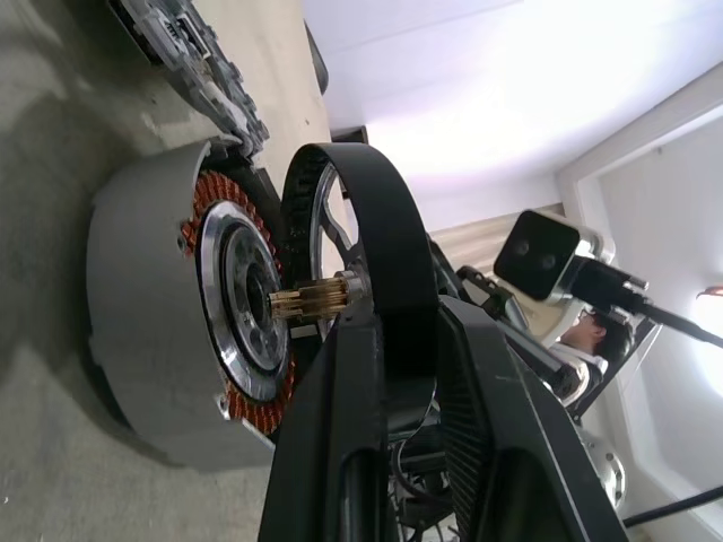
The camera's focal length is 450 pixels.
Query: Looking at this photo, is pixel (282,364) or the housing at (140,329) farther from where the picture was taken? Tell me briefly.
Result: Pixel (282,364).
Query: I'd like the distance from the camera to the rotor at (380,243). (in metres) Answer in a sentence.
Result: I'd estimate 0.091 meters.
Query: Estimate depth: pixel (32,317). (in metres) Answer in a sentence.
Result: I'd say 0.093 meters.
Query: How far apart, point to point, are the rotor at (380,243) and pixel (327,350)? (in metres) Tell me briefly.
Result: ~0.026 meters
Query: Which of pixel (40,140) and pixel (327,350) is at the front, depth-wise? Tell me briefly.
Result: Looks like pixel (327,350).
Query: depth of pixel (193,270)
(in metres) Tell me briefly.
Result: Approximately 0.103 meters.
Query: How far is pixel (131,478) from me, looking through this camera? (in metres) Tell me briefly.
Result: Estimated at 0.112 meters.
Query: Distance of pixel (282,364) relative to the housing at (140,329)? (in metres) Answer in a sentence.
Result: The distance is about 0.059 meters.
